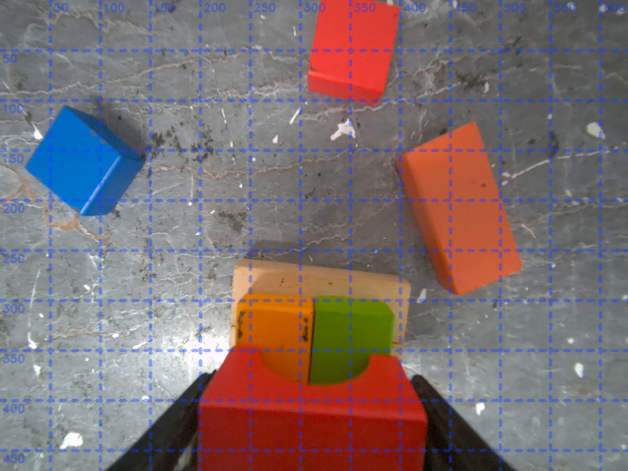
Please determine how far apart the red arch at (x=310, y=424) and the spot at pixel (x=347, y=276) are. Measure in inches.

2.2 inches.

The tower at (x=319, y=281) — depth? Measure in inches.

4.4 inches.

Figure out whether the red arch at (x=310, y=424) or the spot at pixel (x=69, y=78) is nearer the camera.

The red arch at (x=310, y=424).

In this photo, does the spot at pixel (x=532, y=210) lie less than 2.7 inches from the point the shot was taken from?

No.

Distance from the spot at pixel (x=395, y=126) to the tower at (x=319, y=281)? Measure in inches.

2.9 inches.

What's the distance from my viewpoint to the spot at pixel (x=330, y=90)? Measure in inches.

4.3 inches.

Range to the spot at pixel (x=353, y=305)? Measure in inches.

4.0 inches.

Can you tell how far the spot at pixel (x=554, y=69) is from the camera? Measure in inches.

4.5 inches.

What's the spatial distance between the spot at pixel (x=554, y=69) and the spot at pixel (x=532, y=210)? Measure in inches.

2.2 inches.

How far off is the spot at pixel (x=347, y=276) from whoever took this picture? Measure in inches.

4.5 inches.

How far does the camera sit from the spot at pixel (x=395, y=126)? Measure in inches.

4.6 inches.

